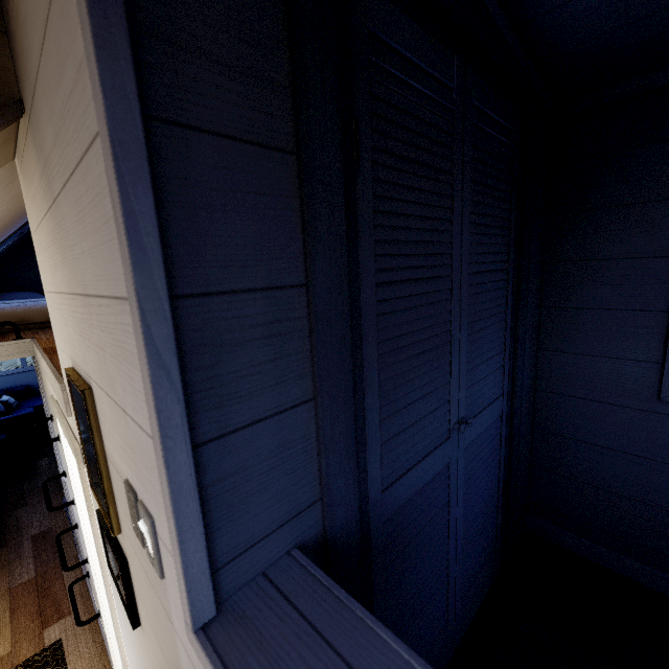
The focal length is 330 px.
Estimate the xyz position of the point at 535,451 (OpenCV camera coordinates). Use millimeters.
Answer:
(1099, 636, 1826)

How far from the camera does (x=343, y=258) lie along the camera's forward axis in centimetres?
65

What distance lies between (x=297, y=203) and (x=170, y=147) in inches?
8.2

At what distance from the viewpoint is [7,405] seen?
701 centimetres

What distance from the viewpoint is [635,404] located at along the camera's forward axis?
149cm

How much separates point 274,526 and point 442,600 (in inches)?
39.0

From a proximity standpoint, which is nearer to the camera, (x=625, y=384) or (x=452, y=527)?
(x=452, y=527)

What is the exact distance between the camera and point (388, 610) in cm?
95

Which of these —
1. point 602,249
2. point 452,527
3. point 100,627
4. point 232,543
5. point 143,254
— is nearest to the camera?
point 143,254

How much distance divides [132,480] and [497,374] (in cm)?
129

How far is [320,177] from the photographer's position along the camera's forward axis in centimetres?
59

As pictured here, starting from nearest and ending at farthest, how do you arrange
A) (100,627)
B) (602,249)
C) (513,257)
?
(513,257)
(602,249)
(100,627)

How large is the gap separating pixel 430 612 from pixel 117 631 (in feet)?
5.04

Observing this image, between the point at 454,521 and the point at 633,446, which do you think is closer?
the point at 454,521

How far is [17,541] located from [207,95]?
6039 millimetres

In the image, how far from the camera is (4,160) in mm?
1202

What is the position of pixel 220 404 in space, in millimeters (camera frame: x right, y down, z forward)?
(-176, 107, 515)

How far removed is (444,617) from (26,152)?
2090mm

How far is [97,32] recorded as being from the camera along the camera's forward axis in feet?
1.17

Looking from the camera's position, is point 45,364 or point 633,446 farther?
point 45,364

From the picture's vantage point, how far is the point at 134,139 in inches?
15.3

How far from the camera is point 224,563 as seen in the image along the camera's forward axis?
1.80ft

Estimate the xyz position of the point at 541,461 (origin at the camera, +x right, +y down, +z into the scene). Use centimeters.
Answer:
(112, 69, 181)
